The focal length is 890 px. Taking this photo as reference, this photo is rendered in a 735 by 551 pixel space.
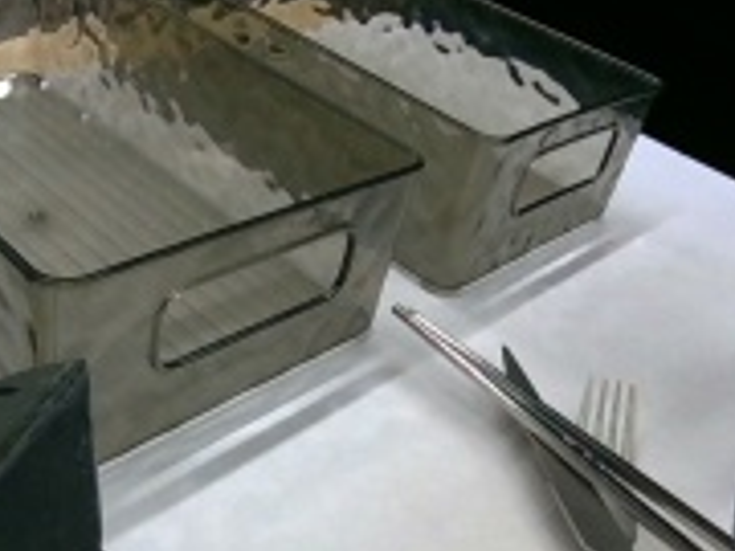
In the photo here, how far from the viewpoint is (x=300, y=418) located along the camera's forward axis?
308 mm

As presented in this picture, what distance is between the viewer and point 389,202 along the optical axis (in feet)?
1.020

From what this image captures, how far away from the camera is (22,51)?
465mm

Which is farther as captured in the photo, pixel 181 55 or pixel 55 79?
pixel 55 79

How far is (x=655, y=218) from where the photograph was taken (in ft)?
1.644

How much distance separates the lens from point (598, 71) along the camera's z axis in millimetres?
476

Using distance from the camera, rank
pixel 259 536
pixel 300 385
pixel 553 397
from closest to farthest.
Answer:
1. pixel 259 536
2. pixel 300 385
3. pixel 553 397

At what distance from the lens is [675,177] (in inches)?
21.74

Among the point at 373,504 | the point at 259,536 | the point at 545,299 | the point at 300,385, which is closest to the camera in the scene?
the point at 259,536

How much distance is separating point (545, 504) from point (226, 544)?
11.1cm

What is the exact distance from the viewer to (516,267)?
0.424 meters

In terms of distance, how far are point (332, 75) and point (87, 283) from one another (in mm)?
197

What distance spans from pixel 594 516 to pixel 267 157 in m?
0.193

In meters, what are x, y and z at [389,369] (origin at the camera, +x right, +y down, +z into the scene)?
(0.009, 0.037, 0.342)

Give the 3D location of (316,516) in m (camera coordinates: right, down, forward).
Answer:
(-0.016, 0.075, 0.272)

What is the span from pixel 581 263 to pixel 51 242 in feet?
0.816

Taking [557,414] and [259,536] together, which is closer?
[259,536]

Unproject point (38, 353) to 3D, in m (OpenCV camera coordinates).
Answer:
(-0.087, 0.021, 0.232)

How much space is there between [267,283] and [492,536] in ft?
0.467

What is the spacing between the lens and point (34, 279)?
0.719 ft

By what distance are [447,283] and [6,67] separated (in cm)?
25.9

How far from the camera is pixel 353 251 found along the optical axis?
0.311m

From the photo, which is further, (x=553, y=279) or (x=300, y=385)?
(x=553, y=279)
